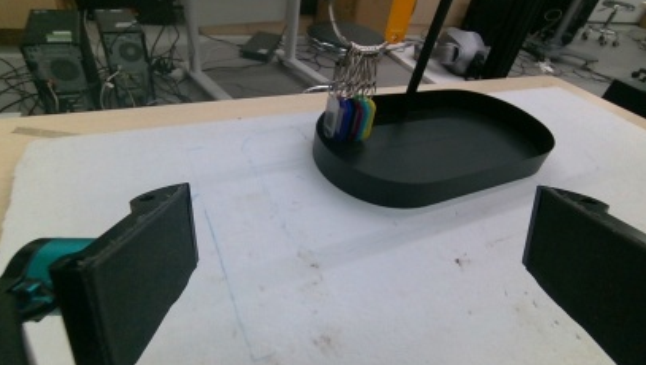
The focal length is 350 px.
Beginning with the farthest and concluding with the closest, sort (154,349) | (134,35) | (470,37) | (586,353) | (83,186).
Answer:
1. (470,37)
2. (134,35)
3. (83,186)
4. (586,353)
5. (154,349)

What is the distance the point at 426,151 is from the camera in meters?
0.386

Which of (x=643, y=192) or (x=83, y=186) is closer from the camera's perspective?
(x=83, y=186)

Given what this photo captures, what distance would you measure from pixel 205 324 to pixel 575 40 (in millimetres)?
4649

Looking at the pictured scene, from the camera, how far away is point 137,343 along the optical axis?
6.5 cm

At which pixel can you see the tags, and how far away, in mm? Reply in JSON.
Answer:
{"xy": [349, 115], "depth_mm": 347}

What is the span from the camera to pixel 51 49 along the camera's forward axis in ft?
3.758

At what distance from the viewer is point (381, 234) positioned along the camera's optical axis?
0.283 metres

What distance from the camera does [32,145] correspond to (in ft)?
1.009

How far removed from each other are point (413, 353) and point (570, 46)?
162.93 inches

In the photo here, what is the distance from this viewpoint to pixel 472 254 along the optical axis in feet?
0.914

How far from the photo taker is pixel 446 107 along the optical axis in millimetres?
472

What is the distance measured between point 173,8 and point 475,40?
200.5 centimetres

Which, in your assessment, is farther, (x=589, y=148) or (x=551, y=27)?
(x=551, y=27)

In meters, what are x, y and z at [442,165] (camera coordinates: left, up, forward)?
(-0.128, 0.018, 0.370)

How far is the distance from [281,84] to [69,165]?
5.608 feet

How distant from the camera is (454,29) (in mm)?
2277

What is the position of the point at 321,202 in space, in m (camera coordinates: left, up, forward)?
(0.001, -0.017, 0.301)
